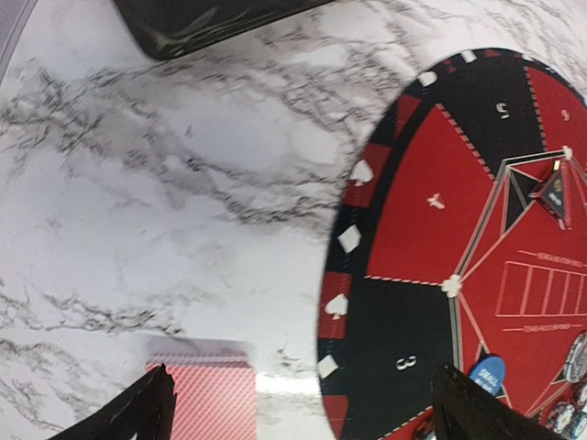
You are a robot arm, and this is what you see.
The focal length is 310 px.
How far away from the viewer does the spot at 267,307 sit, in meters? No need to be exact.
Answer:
Approximately 0.18 m.
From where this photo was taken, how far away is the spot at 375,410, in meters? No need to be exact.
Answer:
That's 0.19 m.
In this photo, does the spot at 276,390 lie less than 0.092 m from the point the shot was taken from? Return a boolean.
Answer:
False
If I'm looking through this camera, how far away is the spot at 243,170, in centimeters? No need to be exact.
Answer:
Around 18 cm.
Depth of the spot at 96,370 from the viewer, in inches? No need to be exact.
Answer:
Estimated at 6 in.
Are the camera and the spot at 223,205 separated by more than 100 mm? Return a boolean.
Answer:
True
